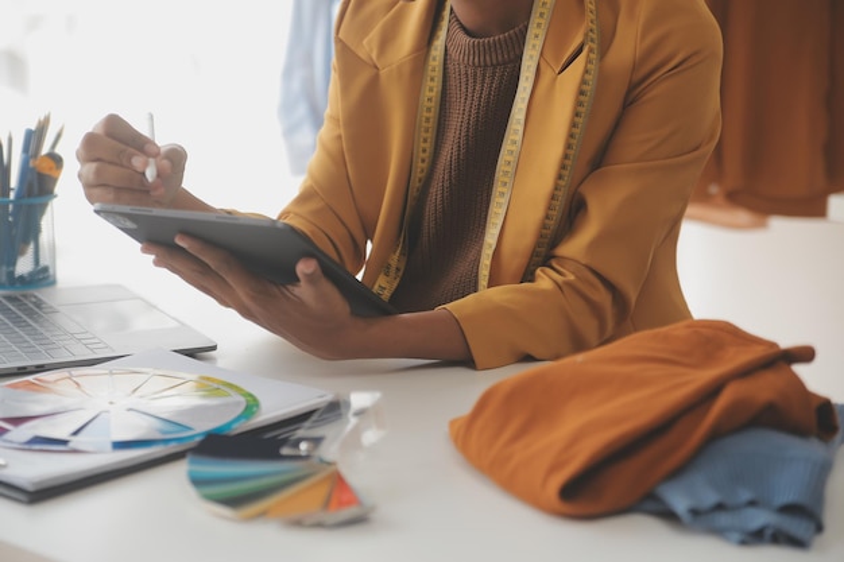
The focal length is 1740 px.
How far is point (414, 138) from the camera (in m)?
1.694
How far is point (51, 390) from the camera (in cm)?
127.3
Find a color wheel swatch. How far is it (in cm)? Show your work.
Position in the image: (271, 483)
Opposite edges: (188, 461), (371, 508)
Size in pixels = √((371 - 188)² + (508 - 461)²) = 189 px
Real size ≈ 12.1 cm
Depth = focal length · real size / size in pixels = 1740 · 12.1 / 189 = 111.4 cm
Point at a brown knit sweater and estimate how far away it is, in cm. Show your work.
Position in the image: (460, 167)
Opposite edges: (428, 307), (490, 38)
Size in pixels = √((490 - 428)² + (307 - 38)²) = 276 px
Real size ≈ 26.9 cm
Depth = focal length · real size / size in pixels = 1740 · 26.9 / 276 = 169.6 cm
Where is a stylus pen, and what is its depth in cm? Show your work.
Position in the image: (151, 163)
Opposite edges: (150, 112), (151, 182)
Size in pixels = √((151 - 150)² + (182 - 112)²) = 70 px
Real size ≈ 6.2 cm
Depth = focal length · real size / size in pixels = 1740 · 6.2 / 70 = 154.1 cm
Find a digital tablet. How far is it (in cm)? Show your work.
Position in the image: (246, 244)
Opposite edges: (97, 204), (394, 309)
Size in pixels = √((394 - 97)² + (309 - 204)²) = 315 px
Real size ≈ 24.2 cm
Depth = focal length · real size / size in pixels = 1740 · 24.2 / 315 = 133.7 cm
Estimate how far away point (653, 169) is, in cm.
154.1
